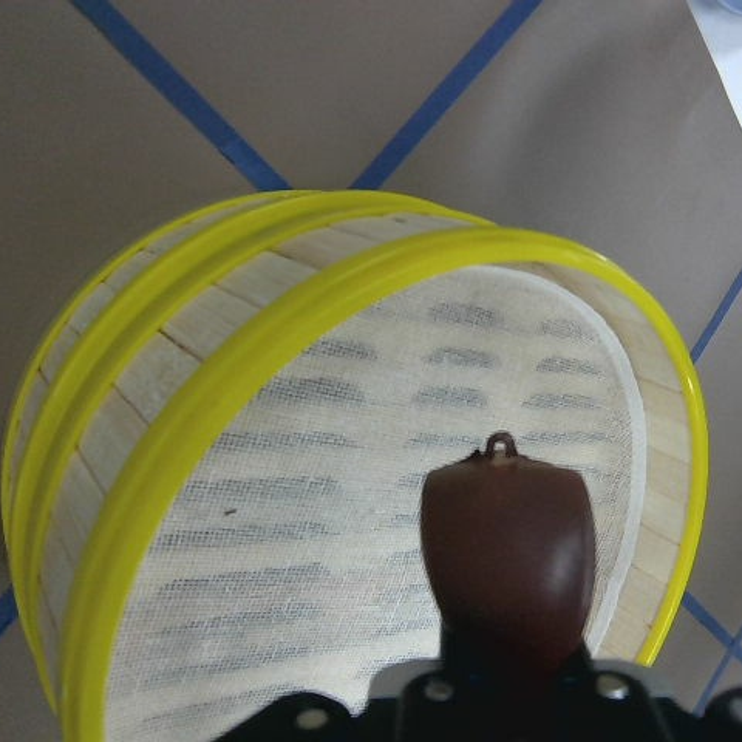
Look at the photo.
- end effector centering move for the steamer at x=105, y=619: 8.9 cm to the left / 0.3 cm up
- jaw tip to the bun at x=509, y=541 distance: 3.5 cm
